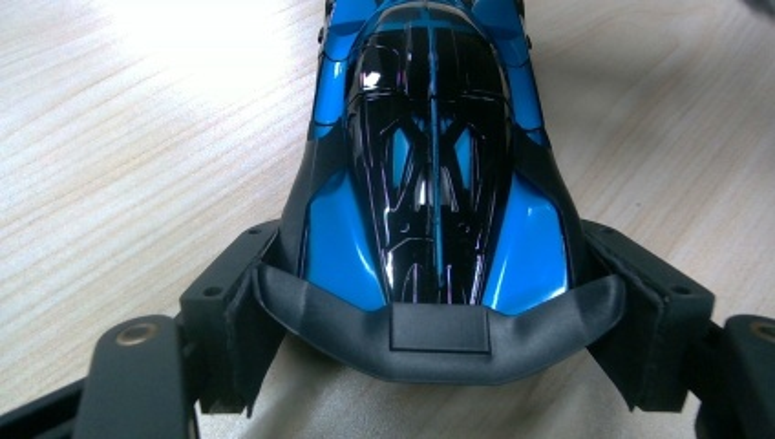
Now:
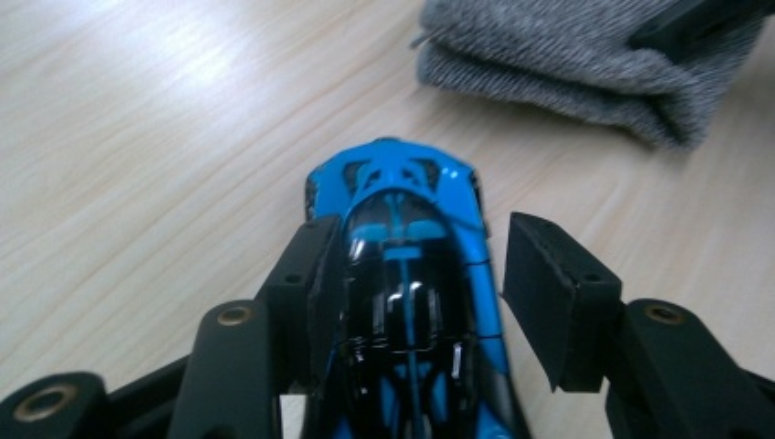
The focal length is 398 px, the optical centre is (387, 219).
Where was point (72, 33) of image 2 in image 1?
out of view
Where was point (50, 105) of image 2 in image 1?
out of view
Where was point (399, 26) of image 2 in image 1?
out of view
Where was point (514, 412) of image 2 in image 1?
[552, 189]
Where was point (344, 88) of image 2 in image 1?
out of view
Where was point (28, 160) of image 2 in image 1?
out of view
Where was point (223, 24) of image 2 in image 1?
out of view
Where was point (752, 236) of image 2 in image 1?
out of view
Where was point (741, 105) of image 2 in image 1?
out of view
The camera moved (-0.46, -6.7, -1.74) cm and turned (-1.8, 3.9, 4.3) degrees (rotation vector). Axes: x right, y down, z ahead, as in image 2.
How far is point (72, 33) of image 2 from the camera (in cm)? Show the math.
In image 1: out of view, so can't triangulate
Estimated depth ≈ 21.9 cm
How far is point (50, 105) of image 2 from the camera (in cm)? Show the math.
In image 1: out of view, so can't triangulate
Estimated depth ≈ 19.5 cm
